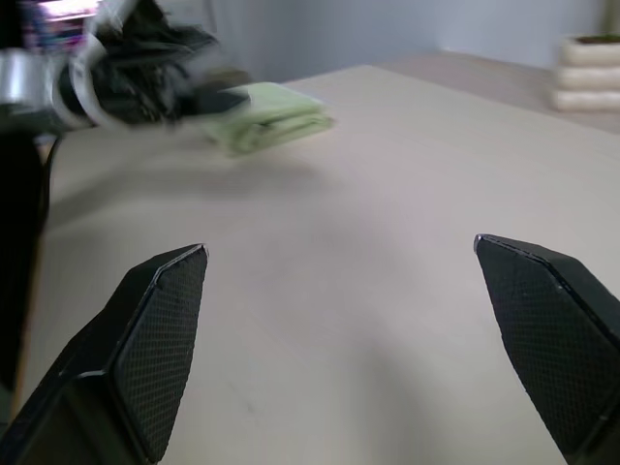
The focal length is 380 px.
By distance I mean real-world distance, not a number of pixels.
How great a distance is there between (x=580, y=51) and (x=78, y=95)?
54.2cm

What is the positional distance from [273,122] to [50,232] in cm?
27.2

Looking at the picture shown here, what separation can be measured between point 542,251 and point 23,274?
36.6 centimetres

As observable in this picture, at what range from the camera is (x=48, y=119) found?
321 mm

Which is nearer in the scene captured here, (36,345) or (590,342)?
(590,342)

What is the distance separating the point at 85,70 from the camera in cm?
29.5

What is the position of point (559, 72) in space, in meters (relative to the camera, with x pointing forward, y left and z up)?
(0.486, -0.328, 0.209)

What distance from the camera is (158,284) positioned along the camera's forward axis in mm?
71

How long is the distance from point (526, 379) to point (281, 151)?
410 mm

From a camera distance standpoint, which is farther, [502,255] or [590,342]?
[502,255]

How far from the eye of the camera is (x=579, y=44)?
462mm

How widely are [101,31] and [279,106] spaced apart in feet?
0.773

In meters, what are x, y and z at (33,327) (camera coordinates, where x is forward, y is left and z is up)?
(0.266, 0.192, -0.067)

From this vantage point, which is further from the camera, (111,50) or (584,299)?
(111,50)

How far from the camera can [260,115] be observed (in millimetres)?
464

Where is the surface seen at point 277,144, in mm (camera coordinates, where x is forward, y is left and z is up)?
(478, 35, 111)

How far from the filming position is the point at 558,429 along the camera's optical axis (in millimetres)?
68

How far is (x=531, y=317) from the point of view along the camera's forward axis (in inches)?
3.03

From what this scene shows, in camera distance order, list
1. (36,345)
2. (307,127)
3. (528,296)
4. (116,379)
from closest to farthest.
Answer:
(116,379) < (528,296) < (36,345) < (307,127)

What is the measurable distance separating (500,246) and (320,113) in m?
0.461

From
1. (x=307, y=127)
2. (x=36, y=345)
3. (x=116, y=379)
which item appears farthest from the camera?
(x=307, y=127)

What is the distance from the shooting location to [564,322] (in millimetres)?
67

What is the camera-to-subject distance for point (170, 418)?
0.072m
